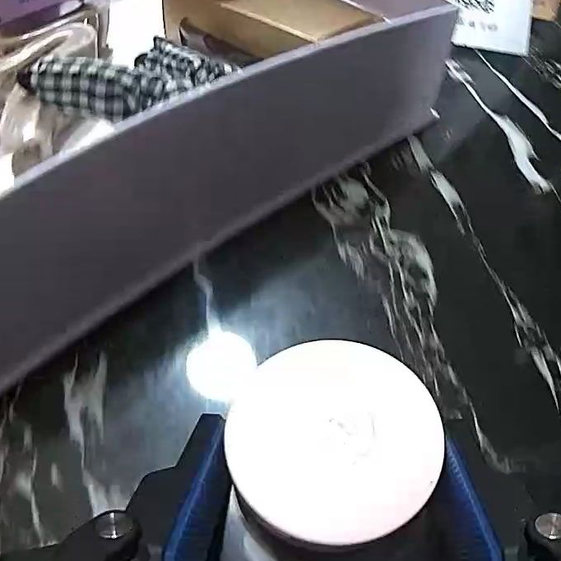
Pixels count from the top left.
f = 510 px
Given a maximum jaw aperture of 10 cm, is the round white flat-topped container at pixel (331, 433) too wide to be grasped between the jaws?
nope
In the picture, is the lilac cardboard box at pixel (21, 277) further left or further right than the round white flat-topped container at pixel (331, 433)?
left
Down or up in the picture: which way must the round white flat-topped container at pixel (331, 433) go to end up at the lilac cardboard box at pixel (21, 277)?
up
